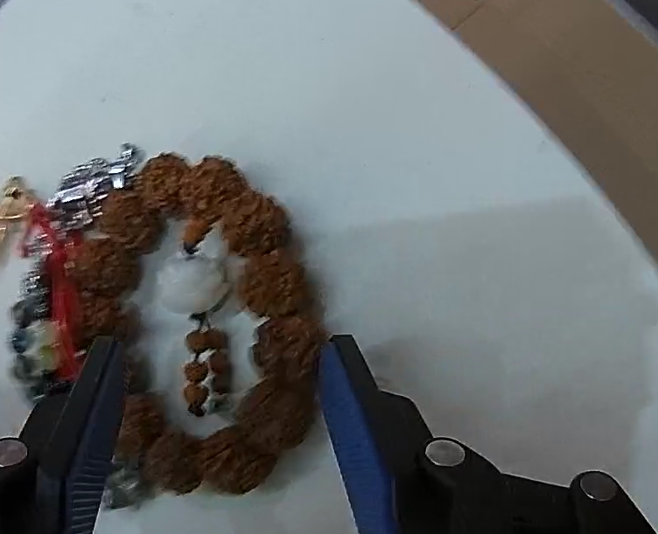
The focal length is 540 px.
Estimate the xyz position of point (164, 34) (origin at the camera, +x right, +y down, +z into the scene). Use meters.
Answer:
(-0.058, -0.085, 0.177)

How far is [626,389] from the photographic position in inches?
4.28

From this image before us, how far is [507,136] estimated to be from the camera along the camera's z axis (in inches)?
5.05

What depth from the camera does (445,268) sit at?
0.426ft

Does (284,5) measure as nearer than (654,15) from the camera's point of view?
Yes

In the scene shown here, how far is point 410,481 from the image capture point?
7.6cm

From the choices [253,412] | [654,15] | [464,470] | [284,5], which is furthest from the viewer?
[654,15]

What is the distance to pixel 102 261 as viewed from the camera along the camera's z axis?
15.0cm

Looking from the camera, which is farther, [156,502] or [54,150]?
[54,150]

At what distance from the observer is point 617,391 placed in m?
0.109

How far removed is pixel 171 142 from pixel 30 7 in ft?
0.454

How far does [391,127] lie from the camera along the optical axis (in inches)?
5.53

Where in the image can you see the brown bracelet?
(253,313)

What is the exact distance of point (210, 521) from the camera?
0.140 metres

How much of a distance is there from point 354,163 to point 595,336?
3.01 inches

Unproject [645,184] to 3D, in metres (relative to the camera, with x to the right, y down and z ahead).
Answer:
(0.342, -0.075, 0.500)

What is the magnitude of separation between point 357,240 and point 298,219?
0.71 inches
